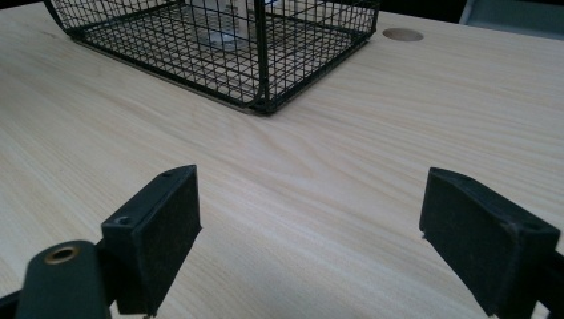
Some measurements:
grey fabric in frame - No.
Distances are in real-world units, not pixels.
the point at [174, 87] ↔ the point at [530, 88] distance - 32 centimeters.
